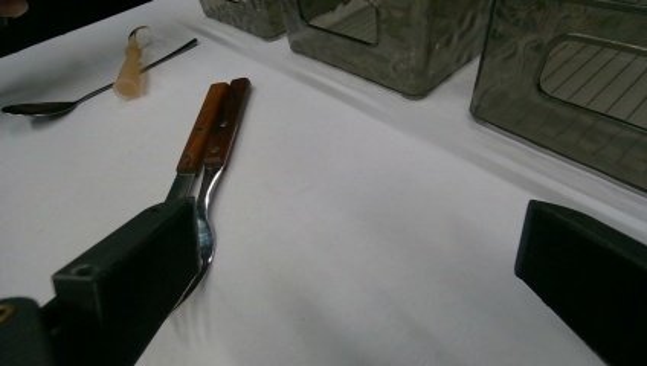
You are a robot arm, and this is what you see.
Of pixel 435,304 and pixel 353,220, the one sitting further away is pixel 353,220.
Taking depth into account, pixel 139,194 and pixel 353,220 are 14.1 cm apart.
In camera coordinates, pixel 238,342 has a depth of 14.1 cm.
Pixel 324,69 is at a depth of 27.6 cm.
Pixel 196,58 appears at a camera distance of 33.5 cm.
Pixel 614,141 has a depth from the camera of 15.8 cm.
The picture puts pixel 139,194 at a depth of 21.3 cm.
